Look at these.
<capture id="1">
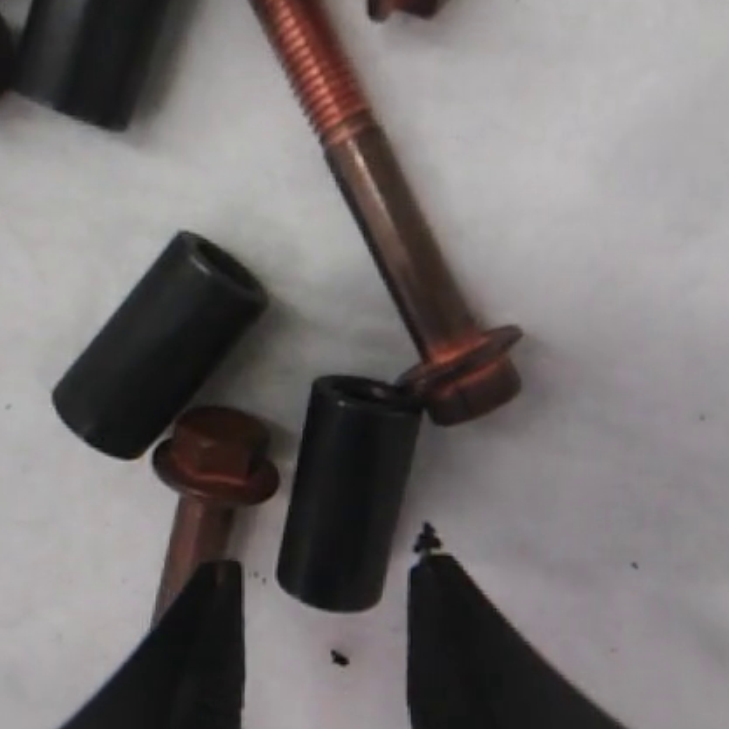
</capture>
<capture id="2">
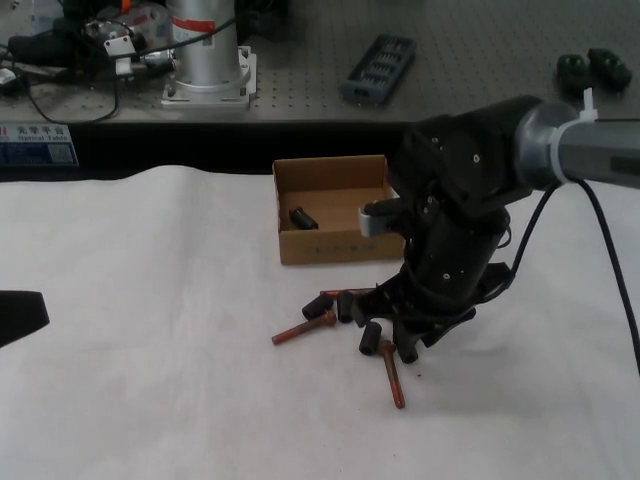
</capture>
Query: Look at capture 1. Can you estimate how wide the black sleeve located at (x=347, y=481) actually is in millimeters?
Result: 17mm
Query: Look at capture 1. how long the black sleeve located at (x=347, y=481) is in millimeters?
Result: 36mm
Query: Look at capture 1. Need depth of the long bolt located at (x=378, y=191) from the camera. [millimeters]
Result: 125mm
